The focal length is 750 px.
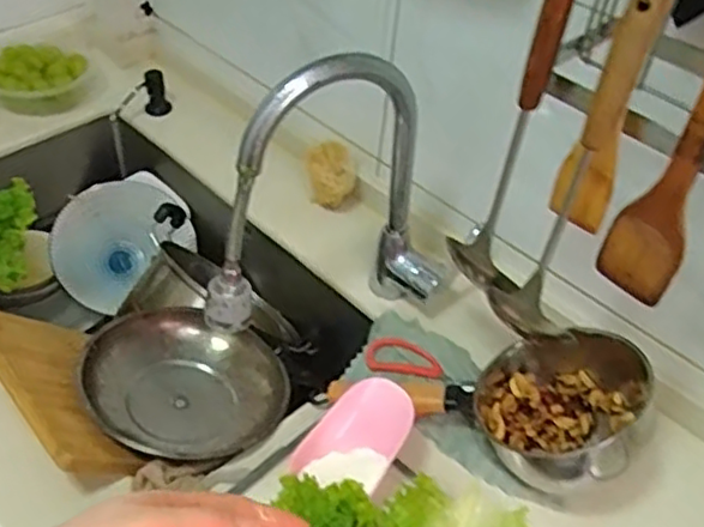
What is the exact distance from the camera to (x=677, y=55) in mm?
576

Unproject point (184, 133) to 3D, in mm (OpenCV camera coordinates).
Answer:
(-275, -213, 1217)

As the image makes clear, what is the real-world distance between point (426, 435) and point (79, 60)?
827mm

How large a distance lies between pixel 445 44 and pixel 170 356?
0.482 m

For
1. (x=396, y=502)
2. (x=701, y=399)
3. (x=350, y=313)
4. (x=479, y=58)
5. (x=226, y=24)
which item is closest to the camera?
(x=396, y=502)

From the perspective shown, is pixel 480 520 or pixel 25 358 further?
pixel 25 358

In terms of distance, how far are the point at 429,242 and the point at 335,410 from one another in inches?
12.02

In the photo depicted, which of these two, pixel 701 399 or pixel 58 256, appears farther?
pixel 58 256

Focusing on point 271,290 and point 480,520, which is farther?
point 271,290

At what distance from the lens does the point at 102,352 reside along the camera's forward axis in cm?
81.6

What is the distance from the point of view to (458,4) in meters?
0.849

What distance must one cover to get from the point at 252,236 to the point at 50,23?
1.769 feet

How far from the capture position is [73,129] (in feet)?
3.803

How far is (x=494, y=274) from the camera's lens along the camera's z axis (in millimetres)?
709

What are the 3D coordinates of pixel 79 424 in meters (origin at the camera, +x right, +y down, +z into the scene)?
(-0.266, 0.158, 0.722)

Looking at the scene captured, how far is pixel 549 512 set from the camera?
72.8 centimetres

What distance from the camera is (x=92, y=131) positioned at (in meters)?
1.172

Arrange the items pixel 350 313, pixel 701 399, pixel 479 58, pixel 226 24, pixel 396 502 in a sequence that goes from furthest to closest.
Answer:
1. pixel 226 24
2. pixel 350 313
3. pixel 479 58
4. pixel 701 399
5. pixel 396 502

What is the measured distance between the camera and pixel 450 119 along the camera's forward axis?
0.910 metres

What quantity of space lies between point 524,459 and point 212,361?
1.193 ft

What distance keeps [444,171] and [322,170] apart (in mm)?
157

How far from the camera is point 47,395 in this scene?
2.424ft

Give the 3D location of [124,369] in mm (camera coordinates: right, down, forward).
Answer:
(-254, 119, 827)
